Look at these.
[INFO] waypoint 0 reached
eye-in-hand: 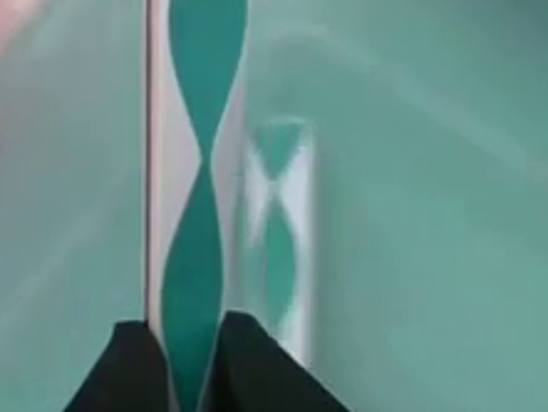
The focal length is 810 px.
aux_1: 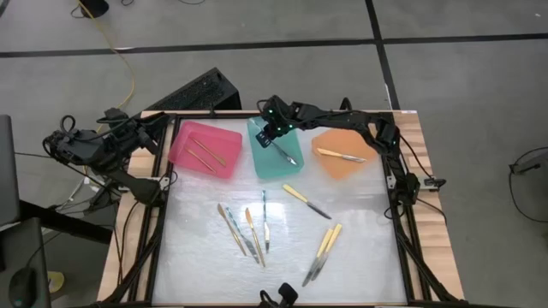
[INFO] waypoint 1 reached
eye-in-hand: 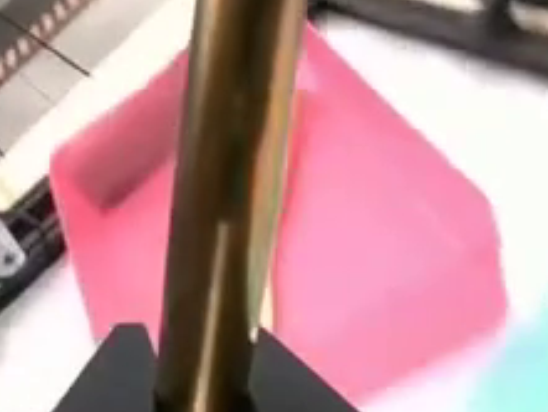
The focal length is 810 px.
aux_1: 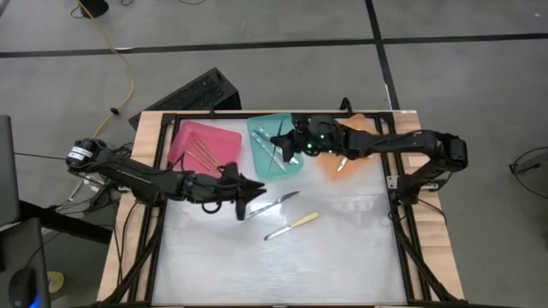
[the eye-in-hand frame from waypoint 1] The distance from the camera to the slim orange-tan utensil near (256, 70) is 70 millimetres.
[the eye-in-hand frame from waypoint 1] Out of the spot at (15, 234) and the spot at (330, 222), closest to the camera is the spot at (330, 222).
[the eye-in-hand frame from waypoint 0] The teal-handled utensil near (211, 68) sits 93 millimetres from the camera.
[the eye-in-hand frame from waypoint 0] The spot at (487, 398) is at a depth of 187 millimetres.
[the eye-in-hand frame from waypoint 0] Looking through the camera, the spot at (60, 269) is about 192 millimetres away.
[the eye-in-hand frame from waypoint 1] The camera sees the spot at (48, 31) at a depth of 2729 millimetres.
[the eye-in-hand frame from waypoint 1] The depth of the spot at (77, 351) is 490 millimetres.
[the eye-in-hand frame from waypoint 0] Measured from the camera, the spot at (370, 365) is 187 millimetres away.
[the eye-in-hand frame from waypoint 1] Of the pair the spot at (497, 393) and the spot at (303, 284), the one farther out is the spot at (303, 284).
